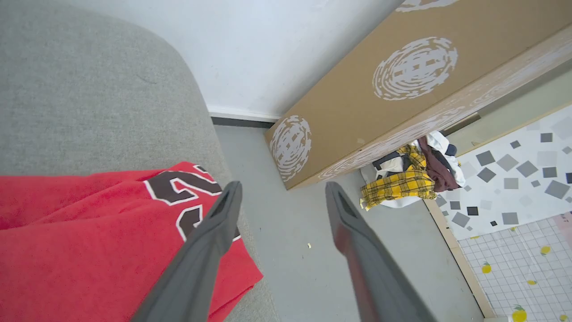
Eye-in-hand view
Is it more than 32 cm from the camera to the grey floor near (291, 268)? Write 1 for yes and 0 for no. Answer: 1
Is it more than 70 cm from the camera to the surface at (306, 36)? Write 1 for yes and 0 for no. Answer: 0
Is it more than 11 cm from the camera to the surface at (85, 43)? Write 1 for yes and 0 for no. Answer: 1
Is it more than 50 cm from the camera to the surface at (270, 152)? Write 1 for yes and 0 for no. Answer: 1
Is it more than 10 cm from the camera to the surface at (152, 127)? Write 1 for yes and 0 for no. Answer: 1
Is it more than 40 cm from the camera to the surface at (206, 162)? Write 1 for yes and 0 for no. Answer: 0
